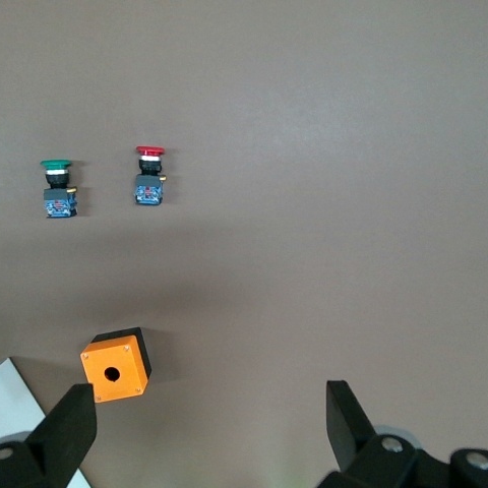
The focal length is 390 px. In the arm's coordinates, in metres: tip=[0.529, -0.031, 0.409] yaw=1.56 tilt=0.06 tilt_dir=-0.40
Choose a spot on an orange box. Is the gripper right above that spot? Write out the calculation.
Orange box: pixel (116, 363)
Spot straight below the gripper: (233, 237)
Error right in the picture ≈ -0.162 m
Error up in the picture ≈ -0.164 m
Picture right, in the arm's axes = (cos(yaw), sin(yaw)) = (cos(1.56), sin(1.56)) = (0.011, 1.000)
Picture up, in the arm's axes = (-sin(yaw), cos(yaw)) = (-1.000, 0.011)
Move = error right · picture right + error up · picture up = -0.162 · (0.011, 1.000) + (-0.164) · (-1.000, 0.011) = (0.162, -0.164) m
Target = tip + move = (0.529, -0.031) + (0.162, -0.164) = (0.691, -0.195) m
Length of the move = √(0.162² + (-0.164)²) = 0.231 m
Lined up (within 0.02 m)? 0.231 ≥ 0.02, so no
